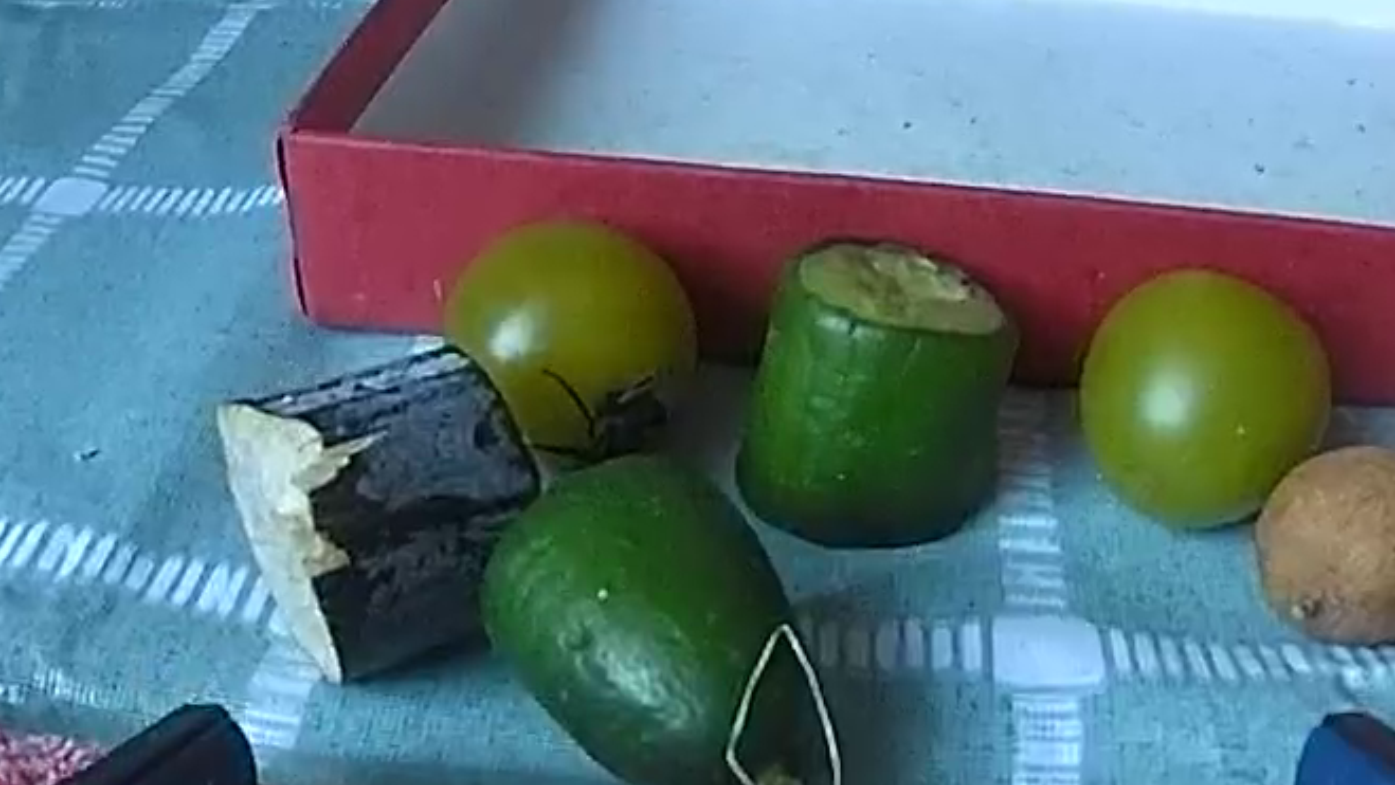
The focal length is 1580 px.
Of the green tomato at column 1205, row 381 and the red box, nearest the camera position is the green tomato.
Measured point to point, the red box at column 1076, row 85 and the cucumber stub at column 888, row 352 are 6 inches apart.
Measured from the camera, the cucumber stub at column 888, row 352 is 8 inches away.
